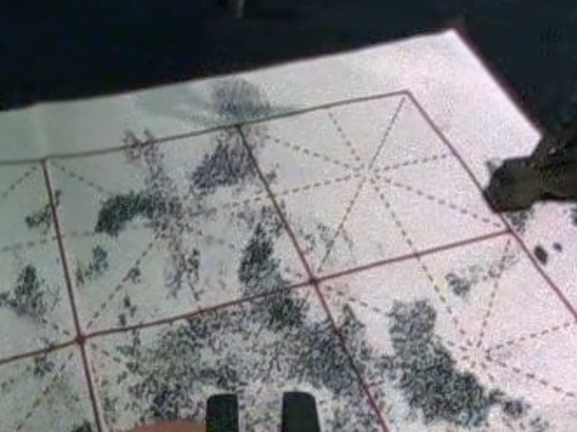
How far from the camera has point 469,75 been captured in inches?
15.39

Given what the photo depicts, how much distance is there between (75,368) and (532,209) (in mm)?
217

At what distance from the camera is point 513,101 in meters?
0.380

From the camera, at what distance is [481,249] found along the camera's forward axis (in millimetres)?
312

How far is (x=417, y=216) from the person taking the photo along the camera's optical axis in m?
0.321

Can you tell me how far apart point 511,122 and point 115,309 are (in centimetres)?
22.7

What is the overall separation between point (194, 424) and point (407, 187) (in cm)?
15.7

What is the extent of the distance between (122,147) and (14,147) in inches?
2.03

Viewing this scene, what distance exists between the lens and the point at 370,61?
39.2 cm

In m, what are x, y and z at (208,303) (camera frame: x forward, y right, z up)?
(0.280, -0.033, -0.036)

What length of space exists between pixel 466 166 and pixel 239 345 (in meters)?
0.151

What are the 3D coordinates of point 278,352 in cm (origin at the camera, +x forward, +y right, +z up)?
(27.0, -0.4, -5.3)

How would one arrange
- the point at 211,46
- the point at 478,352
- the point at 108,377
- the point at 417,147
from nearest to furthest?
the point at 108,377 < the point at 478,352 < the point at 417,147 < the point at 211,46

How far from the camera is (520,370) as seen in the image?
27.7cm

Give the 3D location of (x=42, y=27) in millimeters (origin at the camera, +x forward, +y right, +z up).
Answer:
(380, -141, 109)

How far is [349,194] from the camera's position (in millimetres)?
325

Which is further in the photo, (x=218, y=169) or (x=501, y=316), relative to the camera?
(x=218, y=169)

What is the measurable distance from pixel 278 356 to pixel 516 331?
0.098 metres

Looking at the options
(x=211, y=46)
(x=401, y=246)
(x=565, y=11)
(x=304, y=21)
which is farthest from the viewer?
(x=565, y=11)

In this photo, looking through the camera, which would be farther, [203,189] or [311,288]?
[203,189]

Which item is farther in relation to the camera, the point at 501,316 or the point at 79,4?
the point at 79,4

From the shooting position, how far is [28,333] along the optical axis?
0.261 m

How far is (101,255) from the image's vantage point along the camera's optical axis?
0.287 meters
